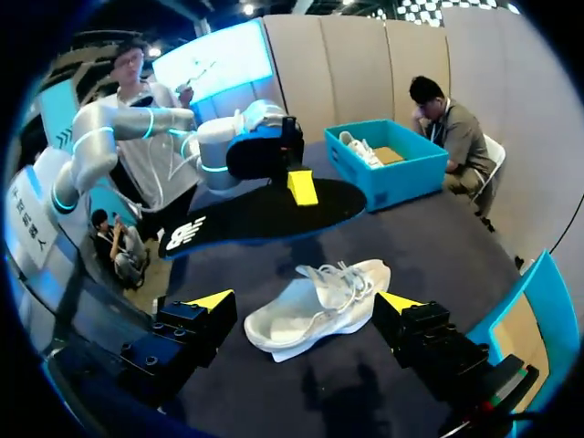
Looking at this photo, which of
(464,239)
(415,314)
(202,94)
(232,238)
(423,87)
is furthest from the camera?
(202,94)

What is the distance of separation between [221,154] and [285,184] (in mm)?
203

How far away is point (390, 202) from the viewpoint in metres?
0.51

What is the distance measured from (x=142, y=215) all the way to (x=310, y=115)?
8.201 feet

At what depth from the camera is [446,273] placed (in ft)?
1.13

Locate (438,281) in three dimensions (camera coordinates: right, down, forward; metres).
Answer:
(0.296, 0.127, 0.339)

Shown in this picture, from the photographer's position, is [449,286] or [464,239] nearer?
[449,286]

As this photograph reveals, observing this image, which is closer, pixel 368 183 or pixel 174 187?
pixel 368 183

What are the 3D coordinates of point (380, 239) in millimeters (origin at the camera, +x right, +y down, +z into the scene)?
(187, 38, 454)

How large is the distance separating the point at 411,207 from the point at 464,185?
81.1 cm

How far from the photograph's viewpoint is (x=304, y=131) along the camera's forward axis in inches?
76.34

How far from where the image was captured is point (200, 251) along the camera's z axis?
1.779ft

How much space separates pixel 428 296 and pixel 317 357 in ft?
0.84

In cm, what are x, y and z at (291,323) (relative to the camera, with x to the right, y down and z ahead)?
(-2.2, 16.4, 28.9)

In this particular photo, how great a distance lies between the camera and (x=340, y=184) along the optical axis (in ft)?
0.75

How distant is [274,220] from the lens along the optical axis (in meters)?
0.18

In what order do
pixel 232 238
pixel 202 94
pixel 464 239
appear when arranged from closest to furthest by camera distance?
pixel 232 238, pixel 464 239, pixel 202 94

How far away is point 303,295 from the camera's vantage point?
0.30m

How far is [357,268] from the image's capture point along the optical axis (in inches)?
13.26

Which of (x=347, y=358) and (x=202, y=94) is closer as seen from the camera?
(x=347, y=358)

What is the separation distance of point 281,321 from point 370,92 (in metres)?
2.44

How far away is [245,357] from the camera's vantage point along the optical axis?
12.17 inches

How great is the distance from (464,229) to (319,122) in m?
1.93
